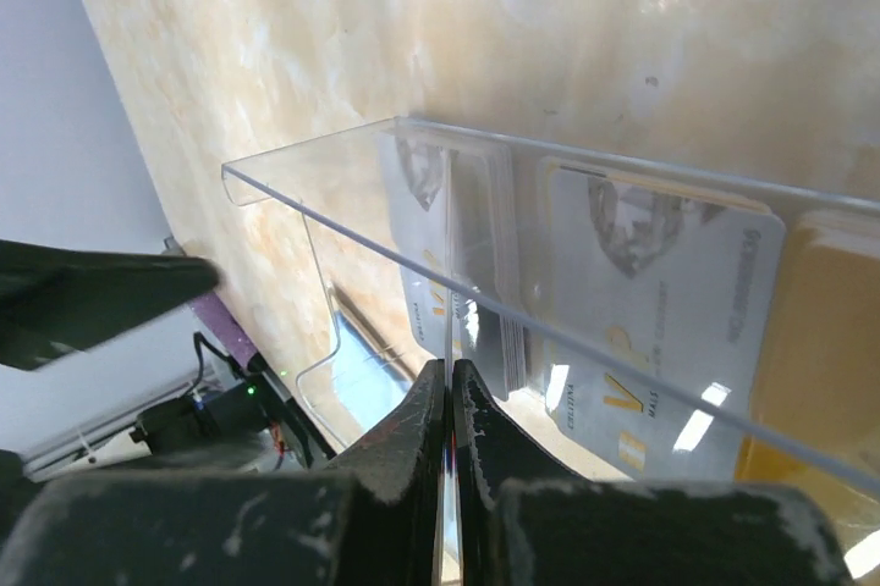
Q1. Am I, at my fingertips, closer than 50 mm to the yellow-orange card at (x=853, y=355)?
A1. no

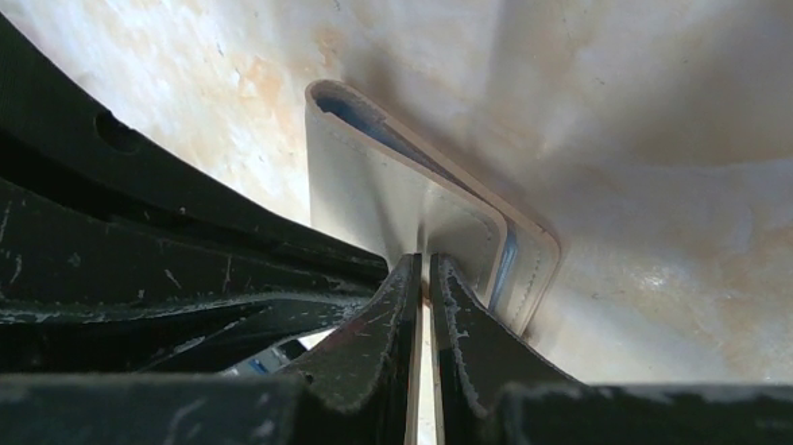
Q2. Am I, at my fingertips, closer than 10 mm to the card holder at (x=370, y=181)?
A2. no

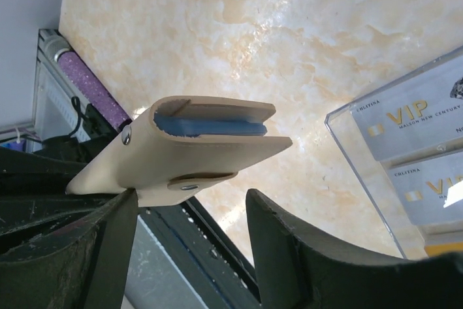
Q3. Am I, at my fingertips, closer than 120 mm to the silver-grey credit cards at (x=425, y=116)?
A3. no

